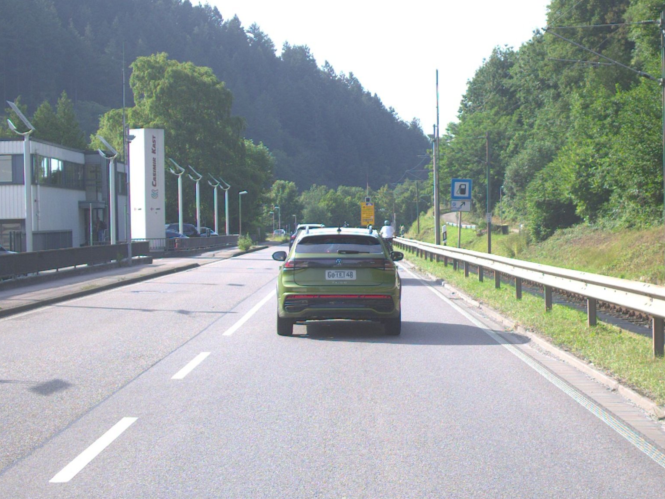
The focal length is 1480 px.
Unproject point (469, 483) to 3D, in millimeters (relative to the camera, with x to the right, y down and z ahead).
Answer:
(824, 1395, 8911)

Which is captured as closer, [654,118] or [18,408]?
[18,408]

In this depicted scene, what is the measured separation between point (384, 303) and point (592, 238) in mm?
61335

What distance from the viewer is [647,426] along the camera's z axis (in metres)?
11.3

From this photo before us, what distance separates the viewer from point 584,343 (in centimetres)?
1750

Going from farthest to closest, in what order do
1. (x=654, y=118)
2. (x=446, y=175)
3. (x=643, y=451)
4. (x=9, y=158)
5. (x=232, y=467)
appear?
(x=9, y=158) > (x=654, y=118) > (x=446, y=175) > (x=643, y=451) > (x=232, y=467)

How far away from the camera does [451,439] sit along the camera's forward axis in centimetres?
1060

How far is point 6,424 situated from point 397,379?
4.59 meters

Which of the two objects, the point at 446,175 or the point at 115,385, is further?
the point at 446,175

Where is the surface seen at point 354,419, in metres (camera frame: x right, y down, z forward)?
(0.17, 1.32, 11.60)

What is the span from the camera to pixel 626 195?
76.4 metres

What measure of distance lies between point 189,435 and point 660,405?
3.90 meters

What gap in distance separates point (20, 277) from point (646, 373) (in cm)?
2268

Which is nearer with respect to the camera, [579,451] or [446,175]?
[579,451]

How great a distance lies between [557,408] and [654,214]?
58.2 meters

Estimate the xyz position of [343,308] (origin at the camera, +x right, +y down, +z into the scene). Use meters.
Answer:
(0.14, 0.76, 19.25)

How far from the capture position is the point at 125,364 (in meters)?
16.0

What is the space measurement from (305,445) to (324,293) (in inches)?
355

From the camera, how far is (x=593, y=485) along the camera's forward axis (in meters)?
8.70

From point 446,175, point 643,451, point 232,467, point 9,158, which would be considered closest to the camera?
point 232,467

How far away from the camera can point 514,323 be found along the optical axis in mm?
23226

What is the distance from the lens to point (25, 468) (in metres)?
9.19

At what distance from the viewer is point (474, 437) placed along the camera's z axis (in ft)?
35.0
